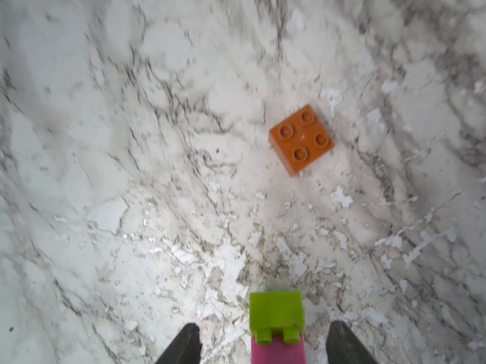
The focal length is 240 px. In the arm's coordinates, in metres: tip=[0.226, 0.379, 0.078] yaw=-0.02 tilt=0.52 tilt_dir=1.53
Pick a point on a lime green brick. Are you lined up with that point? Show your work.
Lime green brick: pixel (276, 308)
Going straight down, the gripper lands at: (258, 300)
Error right in the image ~ 0.010 m
Error up in the image ~ -0.004 m
Image right, in the arm's axes = (cos(yaw), sin(yaw)) = (cos(-0.02), sin(-0.02)) = (1.000, -0.020)
Image up, in the arm's axes = (-sin(yaw), cos(yaw)) = (0.020, 1.000)
Move = error right * image right + error up * image up = 0.010 * (1.000, -0.020) + (-0.004) * (0.020, 1.000) = (0.010, -0.004) m
Goal = tip + move = (0.226, 0.379) + (0.010, -0.004) = (0.236, 0.375) m
Distance to move = sqrt(0.010**2 + (-0.004)**2) = 0.011 m
Lined up (within 0.02 m)? 0.011 < 0.02, so yes
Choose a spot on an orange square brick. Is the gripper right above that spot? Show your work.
Orange square brick: pixel (299, 138)
Going straight down, the gripper lands at: (258, 300)
Error right in the image ~ 0.026 m
Error up in the image ~ 0.094 m
Image right, in the arm's axes = (cos(yaw), sin(yaw)) = (cos(-0.02), sin(-0.02)) = (1.000, -0.020)
Image up, in the arm's axes = (-sin(yaw), cos(yaw)) = (0.020, 1.000)
Move = error right * image right + error up * image up = 0.026 * (1.000, -0.020) + 0.094 * (0.020, 1.000) = (0.028, 0.093) m
Goal = tip + move = (0.226, 0.379) + (0.028, 0.093) = (0.254, 0.472) m
Distance to move = sqrt(0.028**2 + 0.093**2) = 0.097 m
Lined up (within 0.02 m)? 0.097 >= 0.02, so no
